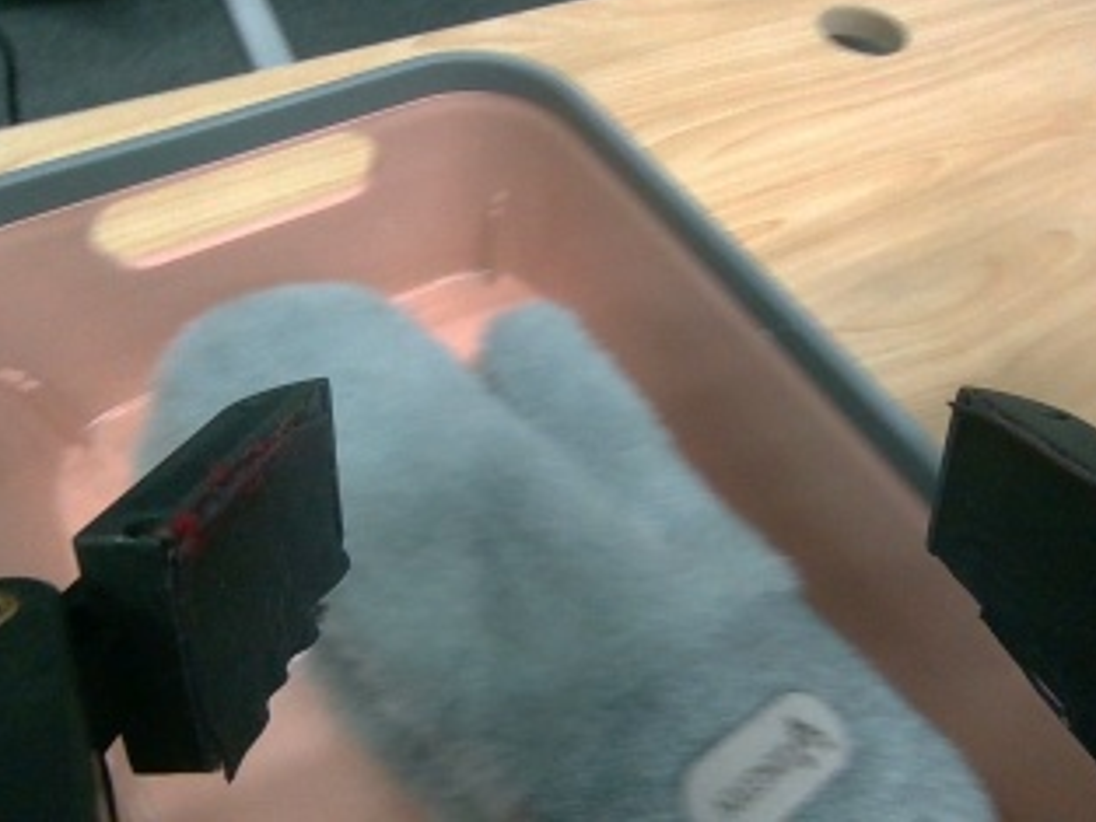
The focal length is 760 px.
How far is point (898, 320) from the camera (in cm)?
30.5
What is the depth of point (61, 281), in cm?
20.7
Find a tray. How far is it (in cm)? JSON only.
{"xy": [667, 225], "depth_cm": 21.0}
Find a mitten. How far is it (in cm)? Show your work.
Pixel: (526, 491)
Edges: (378, 762), (698, 479)
Span in pixels = √((698 - 378)² + (762 - 479)²) = 427 px
Real span ≈ 10.1 cm
Distance = focal length · real span / span in pixels = 760 · 10.1 / 427 = 18.0 cm
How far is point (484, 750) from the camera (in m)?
0.16
